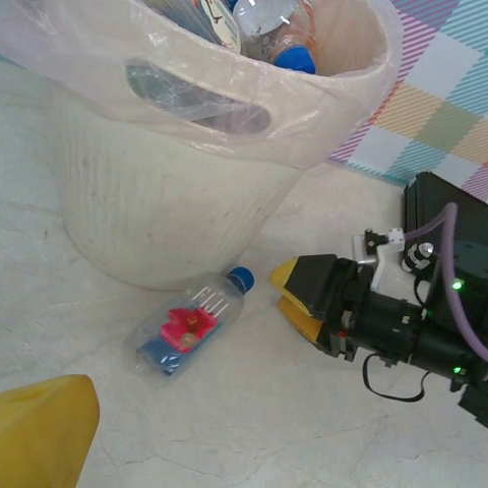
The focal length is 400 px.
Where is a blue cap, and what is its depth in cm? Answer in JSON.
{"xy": [295, 58], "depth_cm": 30.6}
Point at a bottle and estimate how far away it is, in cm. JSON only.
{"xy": [167, 340], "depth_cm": 37.9}
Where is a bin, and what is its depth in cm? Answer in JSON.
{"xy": [187, 136], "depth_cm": 24.5}
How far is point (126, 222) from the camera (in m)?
0.34
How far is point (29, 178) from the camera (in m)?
0.45
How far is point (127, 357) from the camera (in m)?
0.39
